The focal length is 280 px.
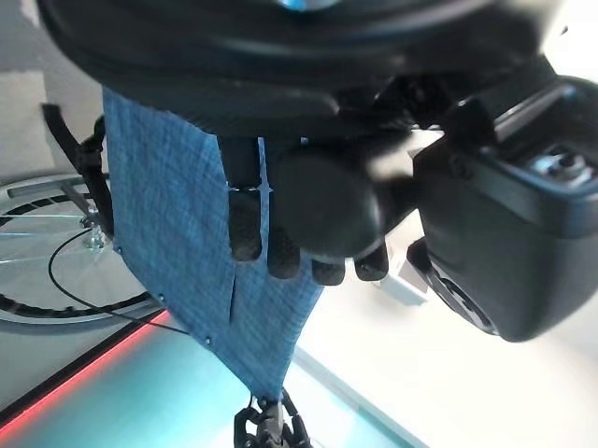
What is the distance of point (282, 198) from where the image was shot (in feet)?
0.309

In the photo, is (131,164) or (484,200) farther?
(131,164)

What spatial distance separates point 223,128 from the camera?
7.9cm

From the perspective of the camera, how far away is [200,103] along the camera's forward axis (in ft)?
0.201

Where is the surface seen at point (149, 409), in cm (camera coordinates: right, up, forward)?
(-60.2, -65.2, 103.6)

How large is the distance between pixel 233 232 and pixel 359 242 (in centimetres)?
7.2

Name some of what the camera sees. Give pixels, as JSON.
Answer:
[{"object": "blue cloth", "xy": [178, 216]}]

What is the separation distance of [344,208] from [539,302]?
53 mm

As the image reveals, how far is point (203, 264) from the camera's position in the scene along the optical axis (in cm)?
41.5

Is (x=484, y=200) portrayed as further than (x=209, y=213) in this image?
No

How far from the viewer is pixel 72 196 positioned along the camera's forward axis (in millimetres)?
690

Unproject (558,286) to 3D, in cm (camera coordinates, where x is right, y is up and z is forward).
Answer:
(5.4, -1.2, 6.2)

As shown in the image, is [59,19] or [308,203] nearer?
[59,19]

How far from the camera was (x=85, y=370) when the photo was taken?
105.6 cm

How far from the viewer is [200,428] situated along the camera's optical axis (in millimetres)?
1028

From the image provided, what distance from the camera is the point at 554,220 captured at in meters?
0.052

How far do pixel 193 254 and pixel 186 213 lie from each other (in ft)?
0.207

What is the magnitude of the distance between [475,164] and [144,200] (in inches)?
20.15
